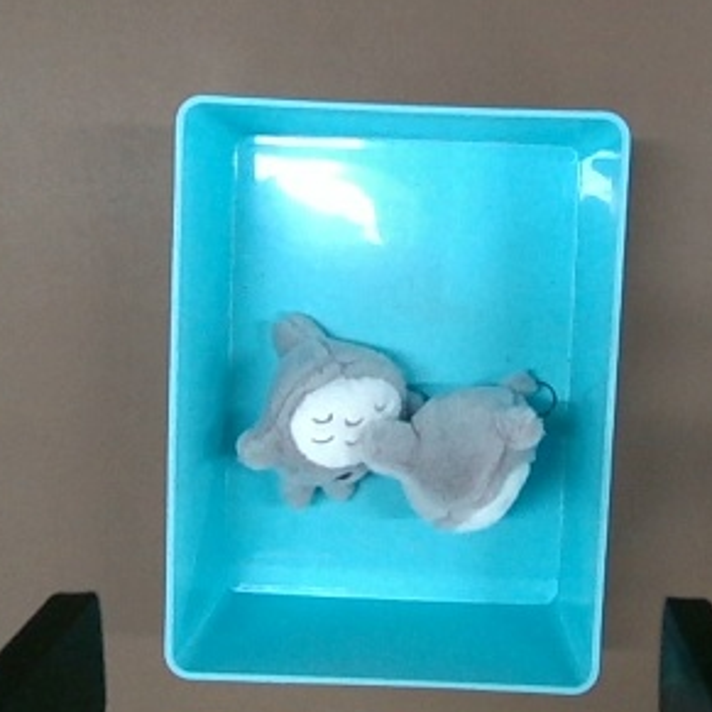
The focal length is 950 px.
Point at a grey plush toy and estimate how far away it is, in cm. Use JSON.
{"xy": [463, 453], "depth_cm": 53.5}
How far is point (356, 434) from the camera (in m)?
0.557
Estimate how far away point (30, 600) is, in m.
0.626
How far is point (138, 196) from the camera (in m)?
0.607
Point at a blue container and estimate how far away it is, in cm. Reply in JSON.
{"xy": [446, 236], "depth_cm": 60.9}
